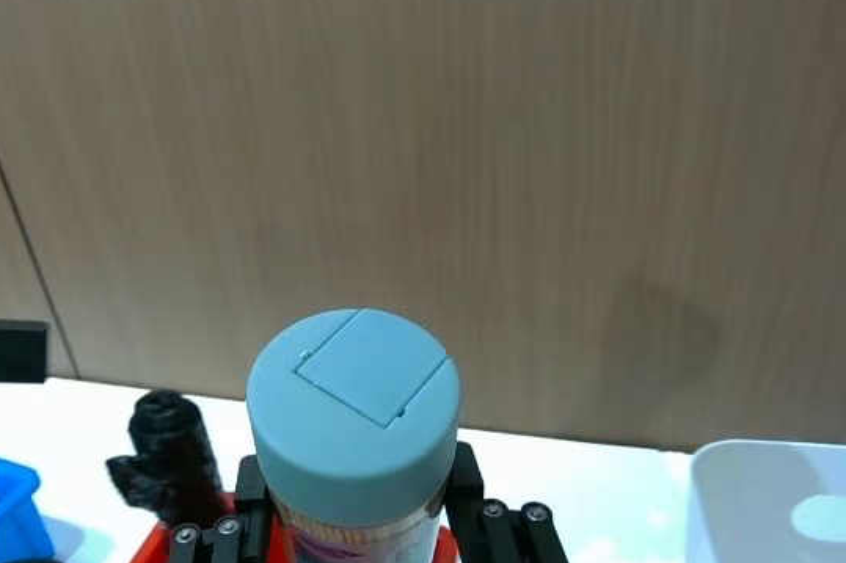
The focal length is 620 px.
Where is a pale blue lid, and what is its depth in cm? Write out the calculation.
Position in the image: (353, 389)
Endpoints: (353, 309), (353, 526)
Apparent size = 526 - 309 = 217 px
Physical size ≈ 4.7 cm
Depth = focal length * physical size / apparent size = 620 * 4.7 / 217 = 13.4 cm
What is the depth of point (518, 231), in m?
0.432
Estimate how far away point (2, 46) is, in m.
0.506
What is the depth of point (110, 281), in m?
0.586
